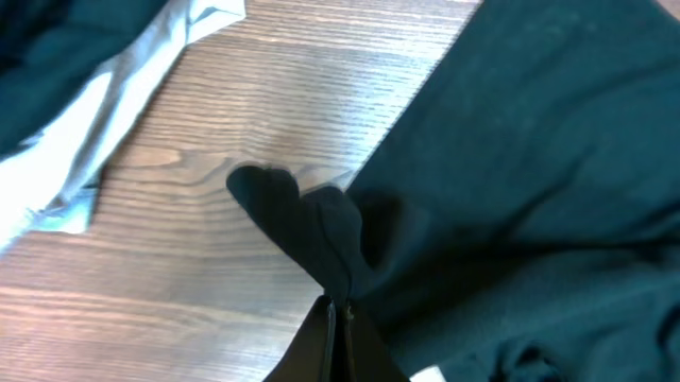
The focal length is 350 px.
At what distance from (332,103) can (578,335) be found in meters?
0.264

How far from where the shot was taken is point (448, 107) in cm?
26.3

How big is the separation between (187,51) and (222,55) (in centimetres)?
2.6

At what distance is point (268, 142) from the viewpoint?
26.5 centimetres

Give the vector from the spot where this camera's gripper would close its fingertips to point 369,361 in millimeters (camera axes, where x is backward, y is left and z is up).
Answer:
(35, -6, 4)

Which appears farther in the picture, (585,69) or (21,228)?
(585,69)

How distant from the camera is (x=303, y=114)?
0.865ft

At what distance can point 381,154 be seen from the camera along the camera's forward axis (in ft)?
0.875

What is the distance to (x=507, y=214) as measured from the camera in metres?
0.269

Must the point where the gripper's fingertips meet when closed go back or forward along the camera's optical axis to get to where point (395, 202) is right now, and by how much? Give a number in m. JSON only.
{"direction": "forward", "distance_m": 0.171}

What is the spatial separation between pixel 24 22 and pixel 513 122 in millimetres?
299

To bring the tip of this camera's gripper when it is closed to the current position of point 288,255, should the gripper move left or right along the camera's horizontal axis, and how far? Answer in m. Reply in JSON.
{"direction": "left", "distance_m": 0.040}

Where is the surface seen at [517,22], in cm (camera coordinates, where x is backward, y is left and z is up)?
(-25.8, -13.4, 12.8)

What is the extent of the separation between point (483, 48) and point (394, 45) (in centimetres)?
6.8

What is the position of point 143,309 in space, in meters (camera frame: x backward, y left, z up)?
(-0.277, 0.159, -0.095)

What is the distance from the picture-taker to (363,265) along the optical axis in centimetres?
26.1

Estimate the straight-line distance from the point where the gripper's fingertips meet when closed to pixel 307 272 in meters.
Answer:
0.180

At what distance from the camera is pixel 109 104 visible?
8.43 inches

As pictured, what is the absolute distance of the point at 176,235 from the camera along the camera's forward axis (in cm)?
27.1

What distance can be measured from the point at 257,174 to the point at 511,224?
7.93 inches

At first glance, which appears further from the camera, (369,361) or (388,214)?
(388,214)

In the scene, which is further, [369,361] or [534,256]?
[534,256]

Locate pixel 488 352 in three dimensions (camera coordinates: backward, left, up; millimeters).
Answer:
(-266, -114, -125)

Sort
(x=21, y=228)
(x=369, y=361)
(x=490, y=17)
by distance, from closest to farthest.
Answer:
(x=369, y=361) → (x=21, y=228) → (x=490, y=17)

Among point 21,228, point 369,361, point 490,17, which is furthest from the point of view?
point 490,17

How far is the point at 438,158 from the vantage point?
0.870ft

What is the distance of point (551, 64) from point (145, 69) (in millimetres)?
292
